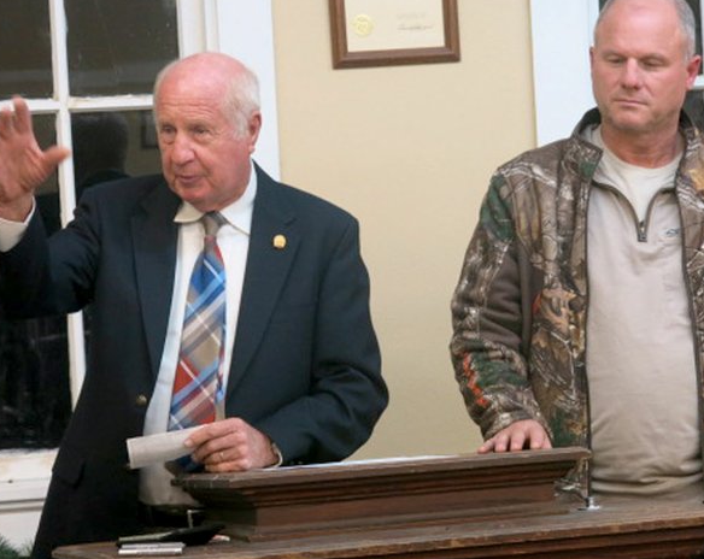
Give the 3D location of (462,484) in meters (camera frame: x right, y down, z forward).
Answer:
(0.17, 0.32, 3.06)

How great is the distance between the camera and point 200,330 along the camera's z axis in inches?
141

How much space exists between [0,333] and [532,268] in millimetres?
1491

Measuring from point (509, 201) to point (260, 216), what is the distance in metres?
0.55

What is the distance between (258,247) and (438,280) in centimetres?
113

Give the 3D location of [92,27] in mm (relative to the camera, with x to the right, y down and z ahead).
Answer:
(-627, -610, 4735)

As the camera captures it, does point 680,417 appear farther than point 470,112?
No

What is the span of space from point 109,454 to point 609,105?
1.19m

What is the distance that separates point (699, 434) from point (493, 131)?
119 centimetres

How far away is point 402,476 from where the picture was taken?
300 centimetres

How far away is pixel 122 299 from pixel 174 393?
0.66 feet

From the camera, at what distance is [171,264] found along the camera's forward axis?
361 cm

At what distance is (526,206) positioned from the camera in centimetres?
390

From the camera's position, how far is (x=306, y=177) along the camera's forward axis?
4.64 meters

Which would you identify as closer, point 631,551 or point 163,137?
point 631,551

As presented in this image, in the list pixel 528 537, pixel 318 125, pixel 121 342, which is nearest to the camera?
pixel 528 537

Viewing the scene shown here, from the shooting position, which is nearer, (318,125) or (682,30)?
(682,30)

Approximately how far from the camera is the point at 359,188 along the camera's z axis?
4.67 meters

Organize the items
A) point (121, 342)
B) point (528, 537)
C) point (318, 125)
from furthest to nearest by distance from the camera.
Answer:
point (318, 125) → point (121, 342) → point (528, 537)

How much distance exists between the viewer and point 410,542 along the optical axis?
2834mm

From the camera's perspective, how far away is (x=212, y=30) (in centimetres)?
464

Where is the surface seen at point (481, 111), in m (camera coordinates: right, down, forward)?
(0.31, -0.41, 4.71)

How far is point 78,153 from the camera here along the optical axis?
15.5ft
